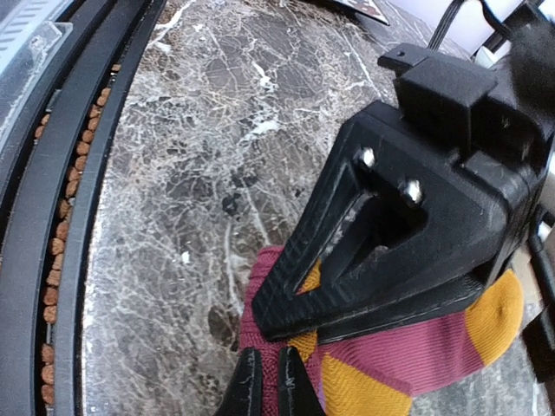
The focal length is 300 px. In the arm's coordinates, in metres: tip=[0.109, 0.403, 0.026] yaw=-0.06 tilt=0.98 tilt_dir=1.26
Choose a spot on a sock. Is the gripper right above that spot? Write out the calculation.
Sock: at (370, 374)
Where the gripper would land: (270, 359)
Error right in the image ≈ 0.053 m
Error up in the image ≈ -0.011 m
Image right, in the arm's axes = (cos(yaw), sin(yaw)) = (cos(-0.06), sin(-0.06)) = (0.998, -0.060)
Image up, in the arm's axes = (-sin(yaw), cos(yaw)) = (0.060, 0.998)
Move = error right × image right + error up × image up = 0.053 × (0.998, -0.060) + (-0.011) × (0.060, 0.998) = (0.052, -0.014) m
New position = tip + move = (0.109, 0.403) + (0.052, -0.014) = (0.161, 0.389) m
Distance to move = √(0.052² + (-0.014)²) = 0.054 m
Lined up (within 0.02 m)? 0.054 ≥ 0.02, so no
